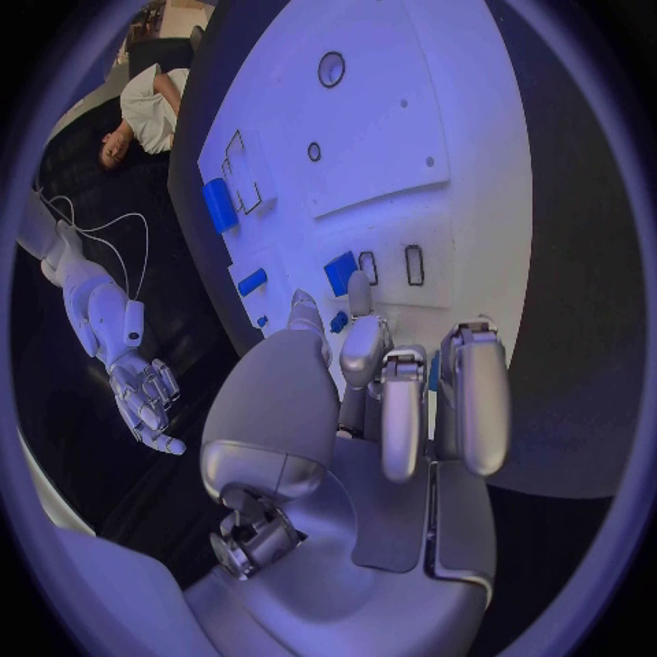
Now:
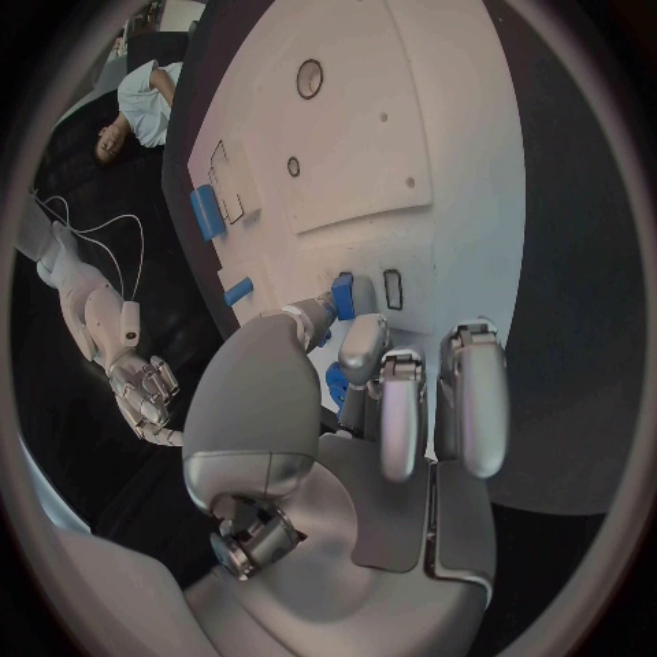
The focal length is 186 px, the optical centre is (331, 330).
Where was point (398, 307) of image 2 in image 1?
[419, 282]
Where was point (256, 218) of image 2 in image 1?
[272, 207]
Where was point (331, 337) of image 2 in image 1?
[348, 322]
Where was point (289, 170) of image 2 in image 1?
[309, 155]
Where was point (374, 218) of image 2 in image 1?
[394, 198]
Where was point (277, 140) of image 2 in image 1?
[296, 127]
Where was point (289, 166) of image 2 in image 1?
[309, 151]
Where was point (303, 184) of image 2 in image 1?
[323, 168]
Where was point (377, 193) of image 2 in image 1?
[398, 173]
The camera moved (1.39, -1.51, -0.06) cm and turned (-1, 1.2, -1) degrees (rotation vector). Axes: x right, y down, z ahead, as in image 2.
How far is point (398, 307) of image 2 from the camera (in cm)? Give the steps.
Same point in image 1: (419, 282)
Lens distortion: too large to triangulate
Depth ≈ 12.2 cm
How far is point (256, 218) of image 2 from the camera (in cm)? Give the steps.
Same point in image 1: (272, 207)
Lens distortion: too large to triangulate
Depth ≈ 17.2 cm
